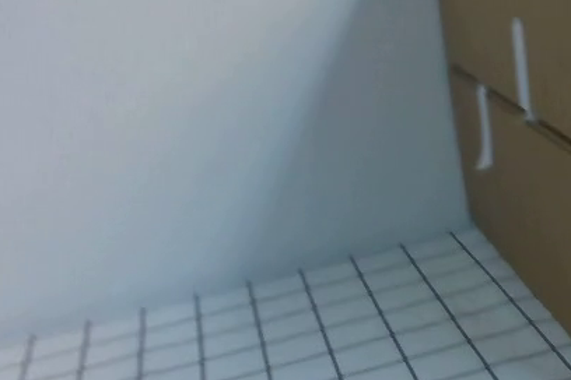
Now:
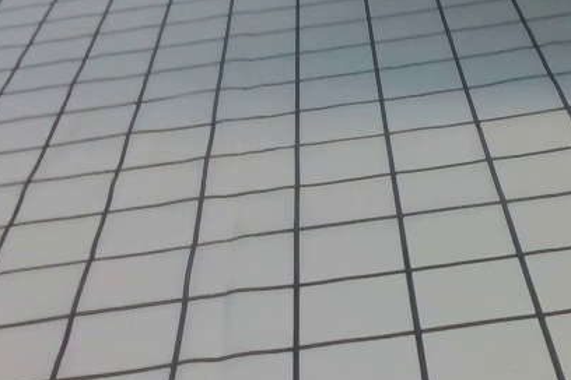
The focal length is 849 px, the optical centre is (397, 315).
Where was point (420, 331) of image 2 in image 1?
out of view
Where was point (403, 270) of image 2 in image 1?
out of view
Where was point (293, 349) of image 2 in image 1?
out of view
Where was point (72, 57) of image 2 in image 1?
out of view
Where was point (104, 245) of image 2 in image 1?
out of view
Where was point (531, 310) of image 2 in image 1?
out of view
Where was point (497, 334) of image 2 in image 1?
out of view
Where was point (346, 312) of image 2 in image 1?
out of view
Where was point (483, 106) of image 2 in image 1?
out of view
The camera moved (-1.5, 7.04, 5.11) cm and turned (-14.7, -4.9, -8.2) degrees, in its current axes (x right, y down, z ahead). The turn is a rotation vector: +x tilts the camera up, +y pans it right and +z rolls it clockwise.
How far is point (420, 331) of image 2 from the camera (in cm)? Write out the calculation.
In image 1: out of view, so can't triangulate
Estimated depth ~ 33.9 cm
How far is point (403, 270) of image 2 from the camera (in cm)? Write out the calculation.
In image 1: out of view, so can't triangulate
Estimated depth ~ 37.0 cm
